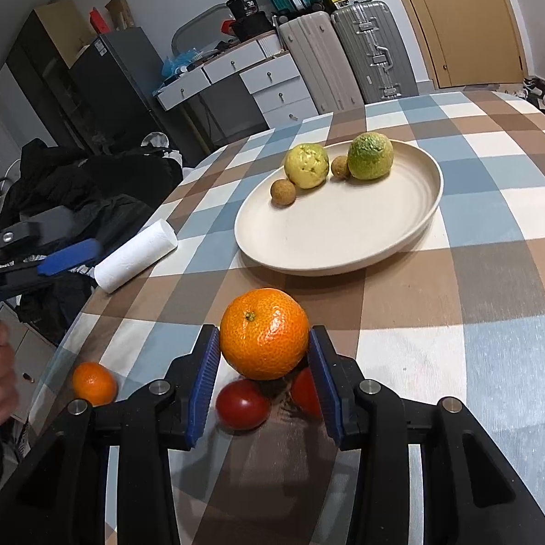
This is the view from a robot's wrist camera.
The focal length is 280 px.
Q: relative to the green fruit at (370, 152), is the tangerine at (263, 328) left or right in the picture?
A: left
Q: Does the tangerine at (263, 328) measure under 8 cm across? Reply YES or NO.
A: YES
Q: Moving the green fruit at (370, 152) so it sits at the tangerine at (263, 328): farther from the camera, or closer to the camera?
A: closer
Q: With the camera as the reference point, is the plate at (340, 227) closer or farther than the tangerine at (263, 328)?
A: farther
Q: Should the plate at (340, 227) go down or up in the frame in order to reach the tangerine at (263, 328)?
A: down
Q: If the green fruit at (370, 152) is your reference, is the tangerine at (263, 328) up or down in this image?
A: down
